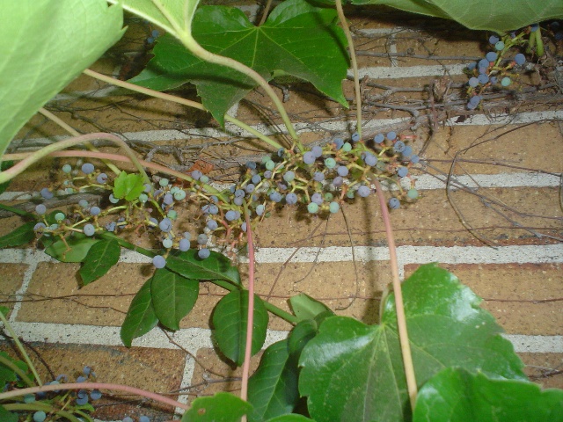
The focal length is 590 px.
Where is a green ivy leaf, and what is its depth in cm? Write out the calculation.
Location: (237, 324)
Opposite edges: (237, 365), (240, 290)
Span in the image = sqrt((240 - 237)**2 + (365 - 290)**2) = 75 px
Physical span ~ 5.8 cm
Distance = focal length * physical span / span in the image = 590 * 5.8 / 75 = 45.6 cm
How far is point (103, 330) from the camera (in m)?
0.526
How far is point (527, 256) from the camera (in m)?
0.442
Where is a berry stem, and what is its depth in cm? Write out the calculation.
Location: (398, 300)
Opposite edges: (376, 178), (413, 411)
Span in the image = sqrt((413 - 376)**2 + (411 - 178)**2) = 236 px
Physical span ~ 14.5 cm
Distance = focal length * physical span / span in the image = 590 * 14.5 / 236 = 36.2 cm
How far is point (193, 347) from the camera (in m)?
0.495
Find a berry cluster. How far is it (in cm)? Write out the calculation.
Location: (230, 206)
Opposite edges: (35, 227), (418, 161)
Span in the image = sqrt((418 - 35)**2 + (227 - 161)**2) = 389 px
Physical span ~ 29.6 cm
Distance = focal length * physical span / span in the image = 590 * 29.6 / 389 = 44.9 cm
